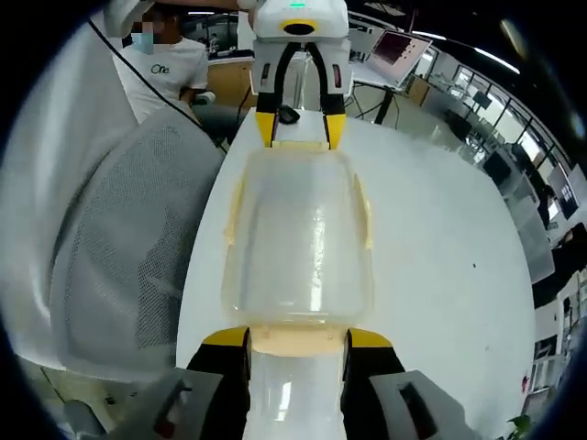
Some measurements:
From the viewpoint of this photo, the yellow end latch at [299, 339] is 11 cm away.
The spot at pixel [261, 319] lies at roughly 16 cm from the camera.
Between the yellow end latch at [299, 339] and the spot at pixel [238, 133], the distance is 47 cm.
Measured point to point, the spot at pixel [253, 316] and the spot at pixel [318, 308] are 6 cm apart.
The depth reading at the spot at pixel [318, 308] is 17 cm.
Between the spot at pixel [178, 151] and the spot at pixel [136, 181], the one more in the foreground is the spot at pixel [136, 181].
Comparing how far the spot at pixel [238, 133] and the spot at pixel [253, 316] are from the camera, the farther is the spot at pixel [238, 133].
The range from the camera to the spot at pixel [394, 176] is 40 cm.
